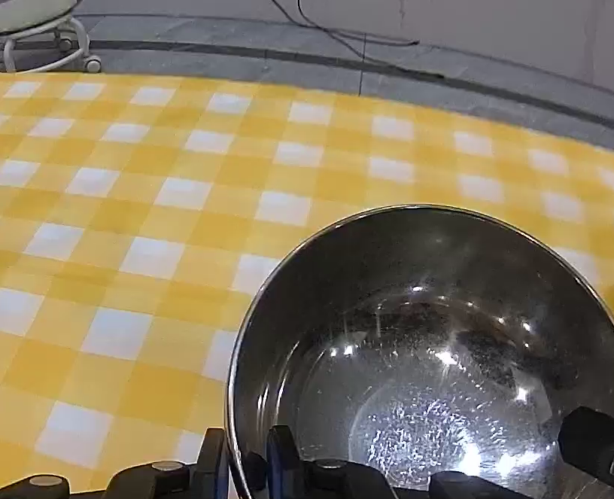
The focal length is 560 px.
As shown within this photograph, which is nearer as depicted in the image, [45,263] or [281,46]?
[45,263]

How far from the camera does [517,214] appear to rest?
35.9cm

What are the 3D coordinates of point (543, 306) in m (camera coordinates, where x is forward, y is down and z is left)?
(0.191, 0.019, -0.086)

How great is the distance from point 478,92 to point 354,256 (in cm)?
130.9

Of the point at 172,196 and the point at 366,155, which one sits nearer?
the point at 172,196

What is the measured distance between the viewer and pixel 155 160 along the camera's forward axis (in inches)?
14.34

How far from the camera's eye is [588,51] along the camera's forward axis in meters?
1.437

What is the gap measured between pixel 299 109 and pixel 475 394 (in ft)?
0.947

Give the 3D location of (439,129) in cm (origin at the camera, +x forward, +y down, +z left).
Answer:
(42.2, -9.4, -10.3)

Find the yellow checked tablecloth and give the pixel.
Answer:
[71, 226]

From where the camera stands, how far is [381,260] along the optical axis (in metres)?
0.192

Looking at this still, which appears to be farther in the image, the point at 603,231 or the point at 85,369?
the point at 603,231

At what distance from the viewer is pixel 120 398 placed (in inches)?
9.36

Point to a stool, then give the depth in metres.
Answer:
(34, 23), 1.134 metres

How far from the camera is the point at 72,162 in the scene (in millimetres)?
359

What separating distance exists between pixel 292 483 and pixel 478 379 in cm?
11.0

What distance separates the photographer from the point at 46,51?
1293mm

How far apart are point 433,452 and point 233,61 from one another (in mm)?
1317

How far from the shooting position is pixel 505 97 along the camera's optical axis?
1.365 meters

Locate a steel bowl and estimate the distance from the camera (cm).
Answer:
(433,362), 19.5 cm
